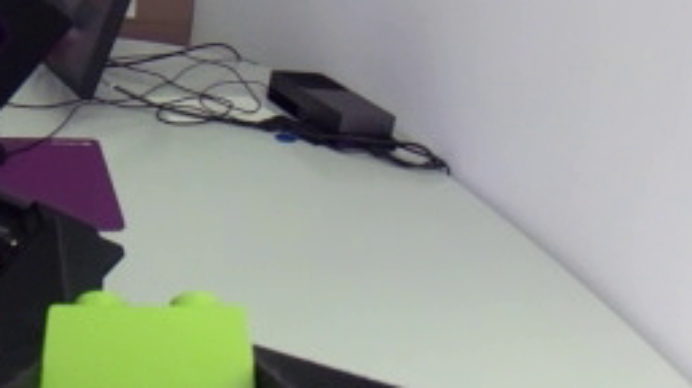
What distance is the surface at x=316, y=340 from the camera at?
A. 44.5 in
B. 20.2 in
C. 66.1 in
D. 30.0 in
B
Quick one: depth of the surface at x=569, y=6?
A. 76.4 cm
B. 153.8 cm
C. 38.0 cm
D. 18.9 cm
A
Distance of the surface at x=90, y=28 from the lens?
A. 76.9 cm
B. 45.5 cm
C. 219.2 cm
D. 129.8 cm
A
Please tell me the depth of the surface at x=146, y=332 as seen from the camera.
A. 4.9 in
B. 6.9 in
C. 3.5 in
C
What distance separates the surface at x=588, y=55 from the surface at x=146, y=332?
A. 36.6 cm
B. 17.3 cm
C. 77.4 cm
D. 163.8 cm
C
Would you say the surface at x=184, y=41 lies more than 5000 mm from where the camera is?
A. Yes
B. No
B
